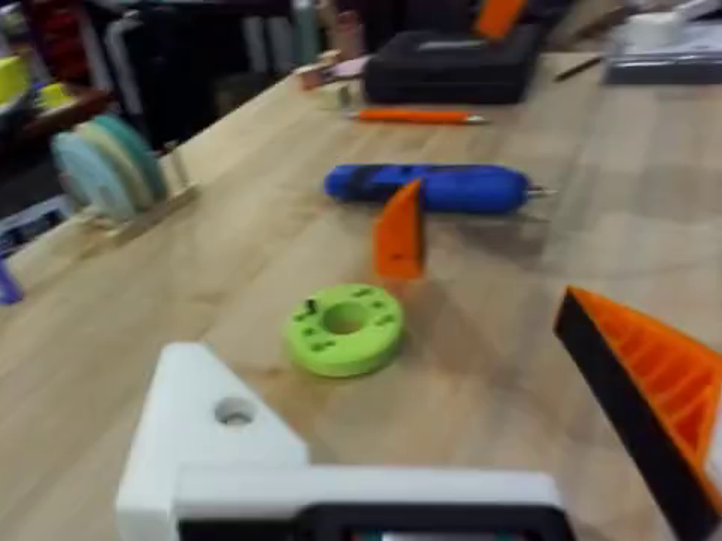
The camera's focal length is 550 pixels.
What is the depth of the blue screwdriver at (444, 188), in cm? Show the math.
Actual size: about 22.8 cm
Edge pixels: (325, 186), (552, 191)
Size in the image = sqrt((552 - 325)^2 + (191 - 186)^2) = 227 px
Depth = focal length * actual size / size in the image = 550 * 22.8 / 227 = 55.2 cm
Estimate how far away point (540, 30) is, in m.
0.800
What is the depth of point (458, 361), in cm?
39.2
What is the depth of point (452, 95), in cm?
76.5
